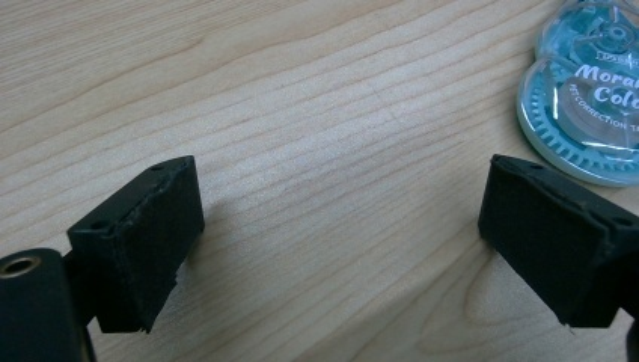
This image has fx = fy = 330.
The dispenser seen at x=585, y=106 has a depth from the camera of 3.9 inches.
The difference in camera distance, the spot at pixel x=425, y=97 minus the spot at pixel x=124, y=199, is 2.0 inches.
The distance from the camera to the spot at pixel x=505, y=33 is 5.2 inches.
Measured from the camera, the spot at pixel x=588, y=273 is 2.4 inches away.
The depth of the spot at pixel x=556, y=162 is 4.1 inches.
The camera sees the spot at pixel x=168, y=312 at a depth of 3.5 inches.
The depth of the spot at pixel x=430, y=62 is 4.9 inches.
